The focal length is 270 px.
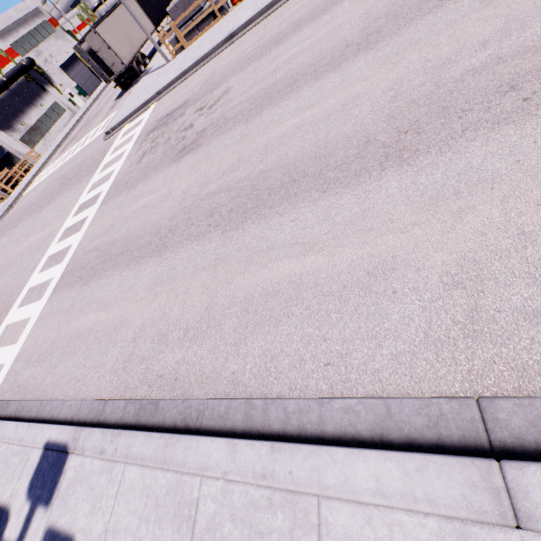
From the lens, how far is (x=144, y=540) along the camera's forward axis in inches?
107

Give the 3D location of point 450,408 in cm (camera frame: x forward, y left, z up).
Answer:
(215, -143, -110)

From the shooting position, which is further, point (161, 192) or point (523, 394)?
point (161, 192)

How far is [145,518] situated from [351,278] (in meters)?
3.40

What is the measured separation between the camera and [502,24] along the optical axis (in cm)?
404

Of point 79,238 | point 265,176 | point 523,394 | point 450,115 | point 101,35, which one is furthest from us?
point 101,35

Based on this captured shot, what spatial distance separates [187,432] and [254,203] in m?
3.78

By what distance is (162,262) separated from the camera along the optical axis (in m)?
5.78

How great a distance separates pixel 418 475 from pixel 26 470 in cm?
567

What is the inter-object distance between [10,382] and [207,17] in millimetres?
19321

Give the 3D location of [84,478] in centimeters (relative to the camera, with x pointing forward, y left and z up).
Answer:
(354, 242, -271)

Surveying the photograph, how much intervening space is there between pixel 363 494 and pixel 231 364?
79.1 inches

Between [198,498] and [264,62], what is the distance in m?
10.8

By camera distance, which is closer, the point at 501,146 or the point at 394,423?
the point at 394,423

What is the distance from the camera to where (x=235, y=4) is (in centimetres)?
1498

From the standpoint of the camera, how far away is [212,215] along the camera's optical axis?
566 centimetres

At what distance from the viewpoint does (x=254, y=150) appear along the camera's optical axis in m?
6.14

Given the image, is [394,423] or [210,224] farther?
[210,224]

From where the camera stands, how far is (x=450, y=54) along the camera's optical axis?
4.32 meters

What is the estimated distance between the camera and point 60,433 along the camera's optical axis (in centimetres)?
423

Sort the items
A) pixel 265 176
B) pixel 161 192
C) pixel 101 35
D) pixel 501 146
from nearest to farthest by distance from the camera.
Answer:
1. pixel 501 146
2. pixel 265 176
3. pixel 161 192
4. pixel 101 35

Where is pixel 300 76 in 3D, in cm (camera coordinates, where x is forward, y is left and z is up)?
(679, -75, 487)

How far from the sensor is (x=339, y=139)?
186 inches
